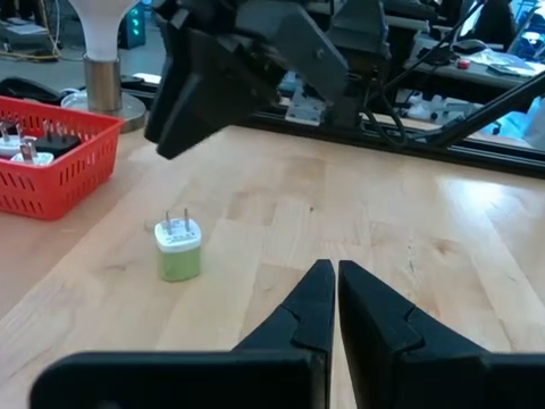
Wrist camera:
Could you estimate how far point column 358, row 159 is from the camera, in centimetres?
The depth is 48.5 cm.
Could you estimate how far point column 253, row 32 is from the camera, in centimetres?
The depth is 16.2 cm.
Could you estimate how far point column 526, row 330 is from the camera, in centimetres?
The depth is 25.9 cm.
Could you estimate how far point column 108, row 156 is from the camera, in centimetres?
The depth is 35.8 cm.
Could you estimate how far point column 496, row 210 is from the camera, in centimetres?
The depth is 41.1 cm.
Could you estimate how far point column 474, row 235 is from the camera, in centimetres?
The depth is 36.1 cm.
